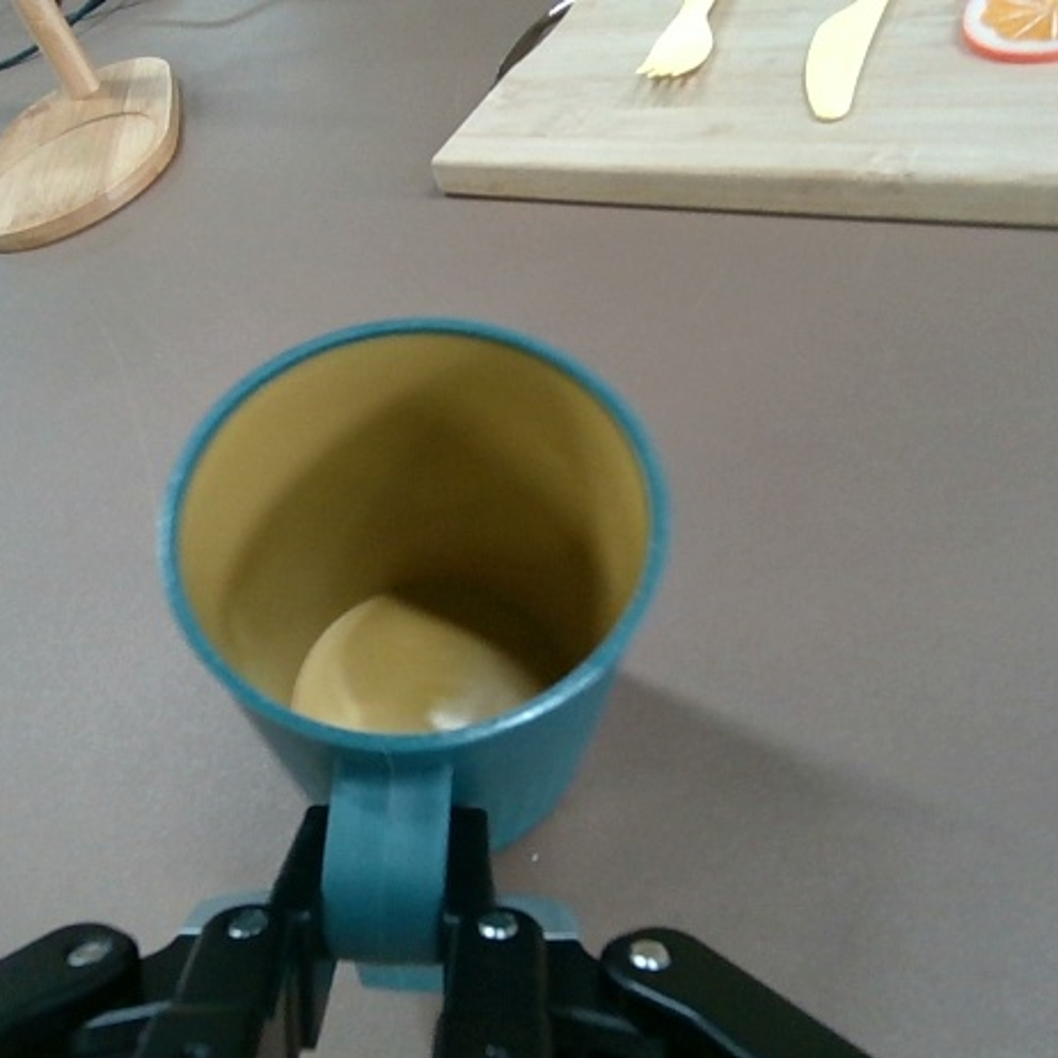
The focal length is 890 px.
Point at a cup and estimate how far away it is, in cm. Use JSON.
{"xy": [413, 532], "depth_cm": 20.2}
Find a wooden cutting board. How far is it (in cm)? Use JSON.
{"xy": [953, 136], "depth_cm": 29.8}
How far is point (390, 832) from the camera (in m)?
0.13
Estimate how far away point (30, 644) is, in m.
0.30
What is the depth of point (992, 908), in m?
0.17
